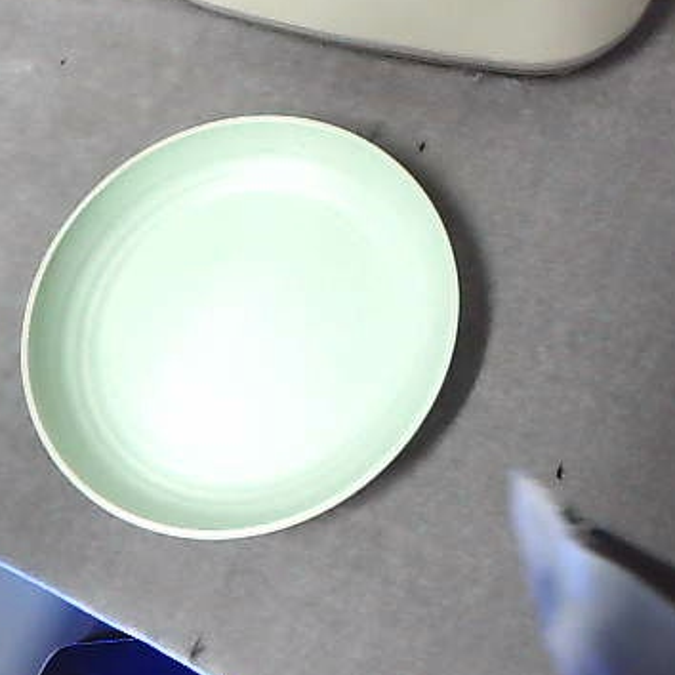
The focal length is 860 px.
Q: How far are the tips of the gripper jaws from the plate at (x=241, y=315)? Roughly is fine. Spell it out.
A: Twenty-six centimetres
